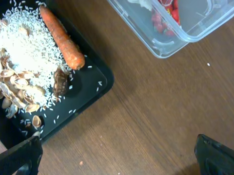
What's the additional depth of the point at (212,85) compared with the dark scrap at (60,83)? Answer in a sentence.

The gap is 1.8 inches.

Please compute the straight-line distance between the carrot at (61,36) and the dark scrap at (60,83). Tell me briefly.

3.1 inches or so.

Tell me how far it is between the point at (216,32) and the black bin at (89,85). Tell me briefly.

Around 10.8 inches.

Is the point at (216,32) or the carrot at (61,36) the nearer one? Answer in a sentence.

It looks like the carrot at (61,36) is nearer.

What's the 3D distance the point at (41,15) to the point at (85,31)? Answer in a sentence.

I'd say 3.0 inches.

